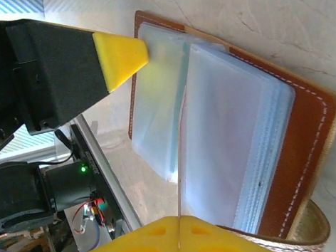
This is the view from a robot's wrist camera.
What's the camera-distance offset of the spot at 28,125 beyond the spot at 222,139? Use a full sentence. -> Along the optical axis, the spot at 28,125 is offset behind the spot at 222,139 by 4.1 centimeters.
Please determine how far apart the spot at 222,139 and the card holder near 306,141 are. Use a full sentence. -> Taking depth into account, the spot at 222,139 and the card holder near 306,141 are 4.1 centimeters apart.
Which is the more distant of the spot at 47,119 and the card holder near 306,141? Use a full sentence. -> Of the spot at 47,119 and the card holder near 306,141, the more distant from the viewpoint is the spot at 47,119.
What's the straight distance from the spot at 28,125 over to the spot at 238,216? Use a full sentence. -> The 3D distance between the spot at 28,125 and the spot at 238,216 comes to 12.9 centimeters.
